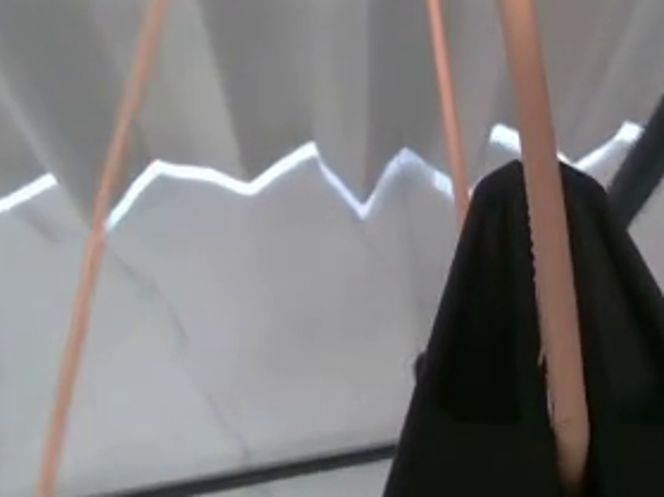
Q: What's the range from the camera to the surface at x=279, y=246?
A) 31 feet
B) 4 feet
C) 16 feet
D) 8 feet
A: B
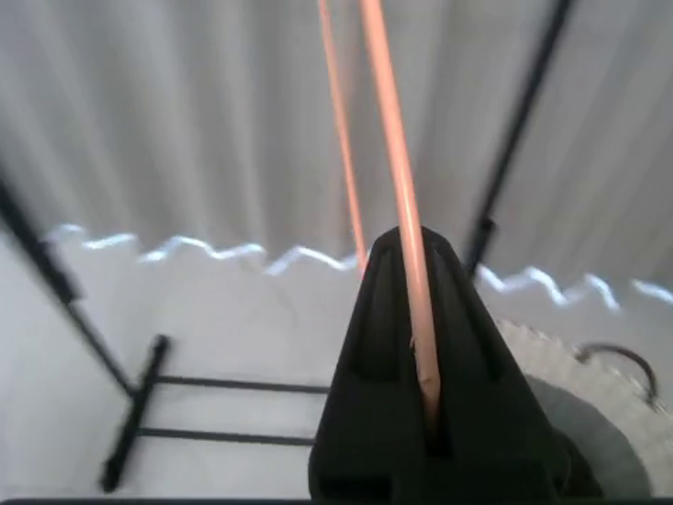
Q: What's the range from the camera to the surface at x=118, y=466?
A) 7 feet
B) 14 feet
C) 4 feet
D) 2 feet
A: C
